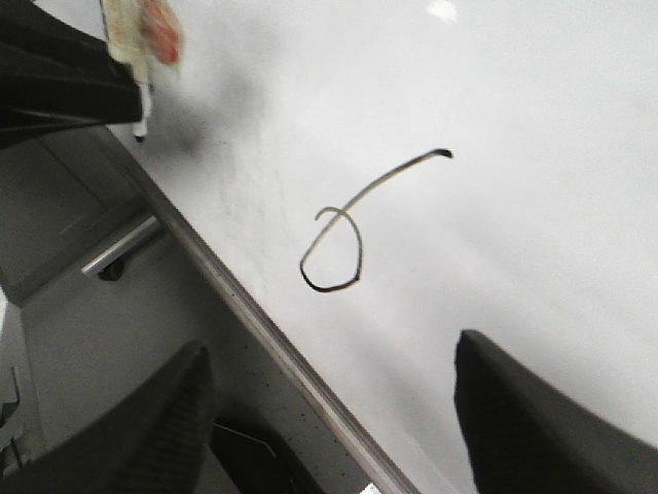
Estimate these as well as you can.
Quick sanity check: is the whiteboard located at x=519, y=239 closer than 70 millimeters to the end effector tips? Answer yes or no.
No.
